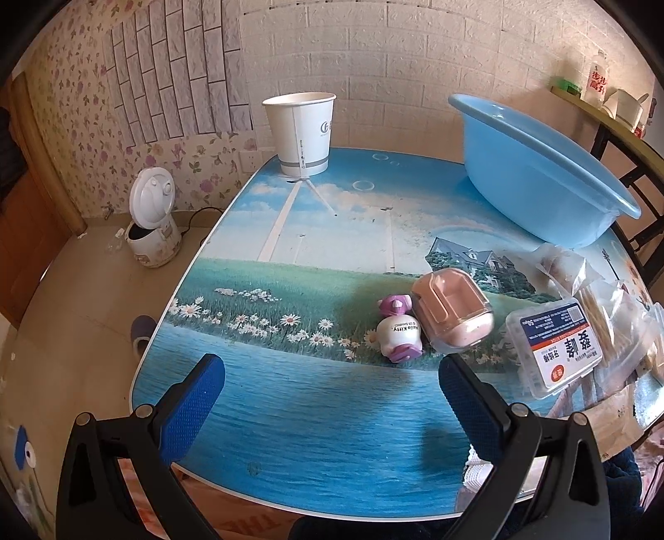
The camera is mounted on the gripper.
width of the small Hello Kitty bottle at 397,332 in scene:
2 centimetres
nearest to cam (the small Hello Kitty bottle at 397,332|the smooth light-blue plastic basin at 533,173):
the small Hello Kitty bottle
